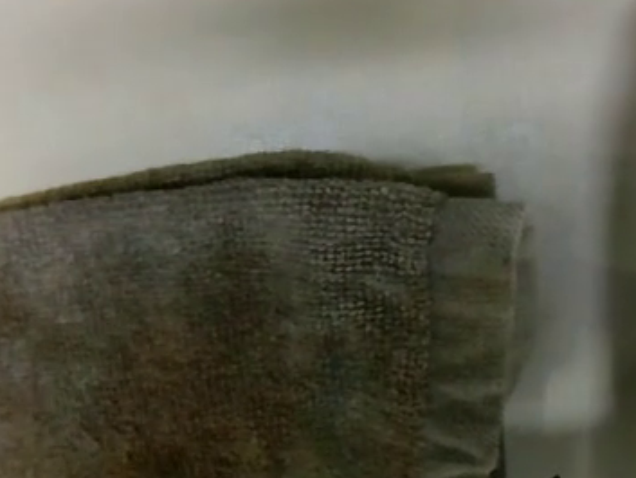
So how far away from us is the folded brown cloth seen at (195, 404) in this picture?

Maybe 14 centimeters.

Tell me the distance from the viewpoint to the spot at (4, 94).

About 14 centimeters.

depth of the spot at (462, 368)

13 centimeters.

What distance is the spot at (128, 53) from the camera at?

Estimated at 14 centimeters.

